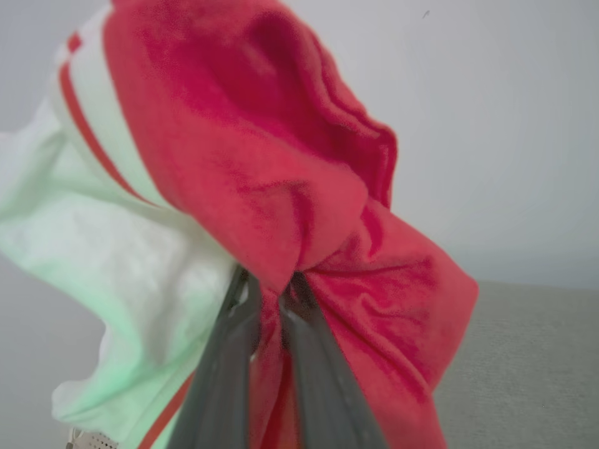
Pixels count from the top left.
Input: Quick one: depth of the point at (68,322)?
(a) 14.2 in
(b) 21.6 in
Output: b
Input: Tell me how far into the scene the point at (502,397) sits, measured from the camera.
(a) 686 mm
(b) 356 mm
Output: b
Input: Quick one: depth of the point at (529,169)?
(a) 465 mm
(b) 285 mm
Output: a
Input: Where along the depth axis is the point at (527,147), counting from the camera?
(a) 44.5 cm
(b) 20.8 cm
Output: a
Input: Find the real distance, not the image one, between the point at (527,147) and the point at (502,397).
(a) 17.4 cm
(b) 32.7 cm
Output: b
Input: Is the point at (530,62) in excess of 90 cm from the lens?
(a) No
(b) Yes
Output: a
